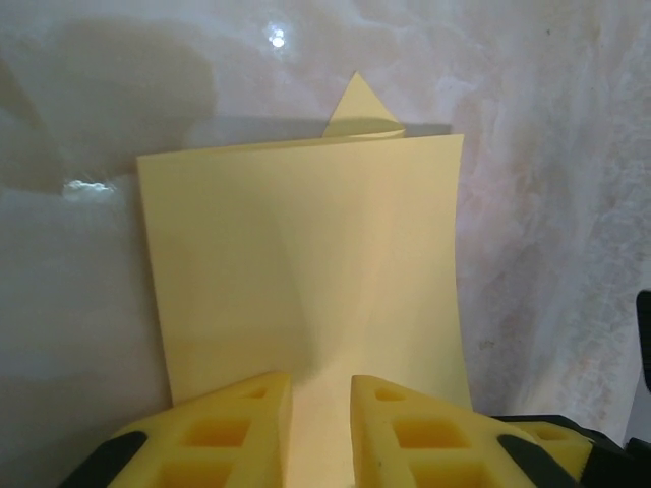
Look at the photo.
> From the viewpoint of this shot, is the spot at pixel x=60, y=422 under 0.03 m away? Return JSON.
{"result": false}
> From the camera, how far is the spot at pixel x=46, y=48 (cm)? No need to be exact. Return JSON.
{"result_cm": 6}
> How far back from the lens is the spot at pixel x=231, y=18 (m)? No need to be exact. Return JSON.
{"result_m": 0.07}
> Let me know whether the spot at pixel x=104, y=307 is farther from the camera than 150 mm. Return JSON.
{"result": false}
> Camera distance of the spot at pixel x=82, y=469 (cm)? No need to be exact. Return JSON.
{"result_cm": 5}
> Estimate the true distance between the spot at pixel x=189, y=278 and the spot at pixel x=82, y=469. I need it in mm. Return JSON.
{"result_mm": 33}
